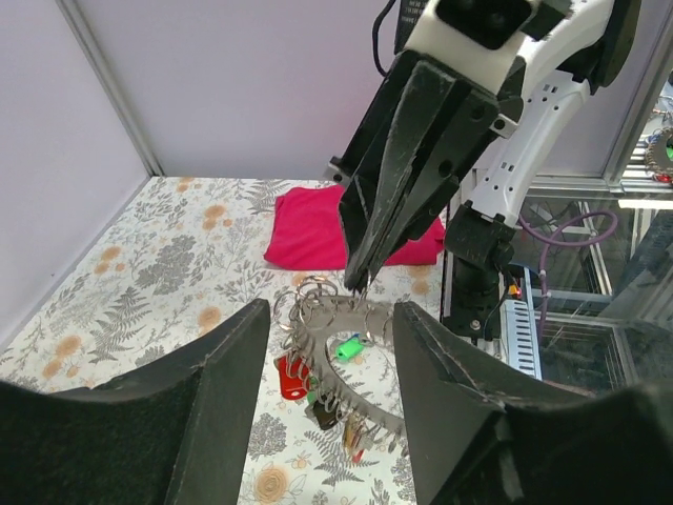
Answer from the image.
[request] Give the 3D distance separating the spot at pixel column 62, row 340 and the spot at pixel column 102, row 301.
A. 61 mm B. 43 mm C. 87 mm
[reply] C.
[request] Is the spot at pixel column 451, row 225 less than 710 mm away from where the picture was taken?
A. No B. Yes
[reply] B.
[request] Find the depth of the spot at pixel column 102, row 301.
A. 190 mm B. 726 mm C. 371 mm
[reply] B.
[request] Which is nearest the camera out of the spot at pixel column 510, row 363 and the spot at pixel column 598, row 203?
A. the spot at pixel column 598, row 203 B. the spot at pixel column 510, row 363
[reply] B.
